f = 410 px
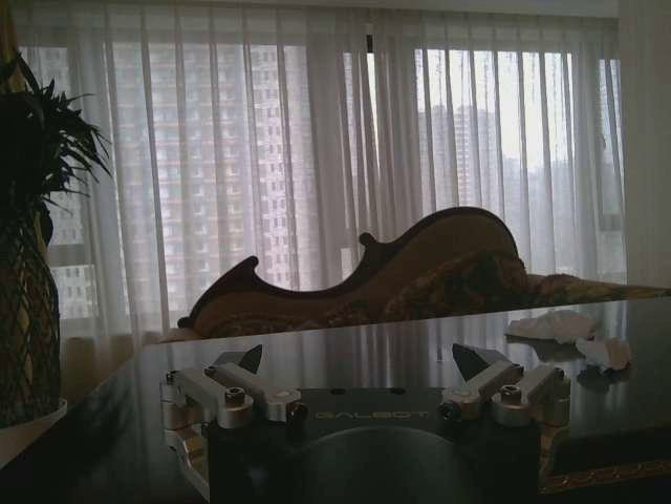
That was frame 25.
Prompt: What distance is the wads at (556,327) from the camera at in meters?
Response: 0.56 m

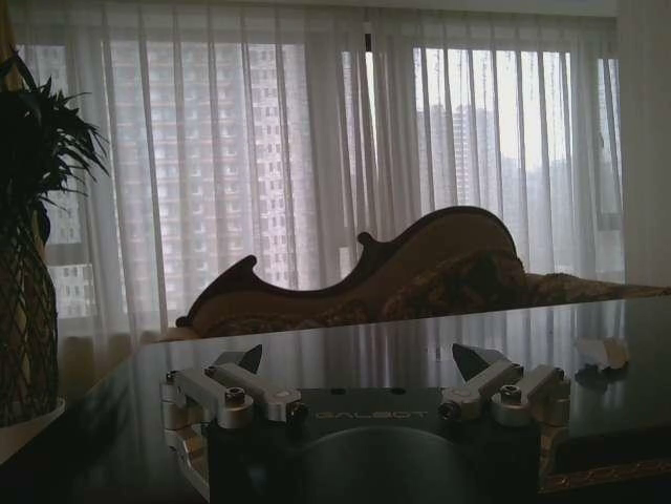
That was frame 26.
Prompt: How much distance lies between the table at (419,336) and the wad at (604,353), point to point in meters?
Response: 0.24 m

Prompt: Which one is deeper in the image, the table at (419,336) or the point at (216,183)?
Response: the point at (216,183)

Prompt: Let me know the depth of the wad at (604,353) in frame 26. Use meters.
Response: 0.45 m

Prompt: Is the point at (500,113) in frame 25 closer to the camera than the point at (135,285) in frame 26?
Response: no

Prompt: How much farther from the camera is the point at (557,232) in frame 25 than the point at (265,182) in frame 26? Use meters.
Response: 0.38 m

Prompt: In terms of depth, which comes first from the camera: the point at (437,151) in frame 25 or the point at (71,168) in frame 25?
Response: the point at (71,168) in frame 25

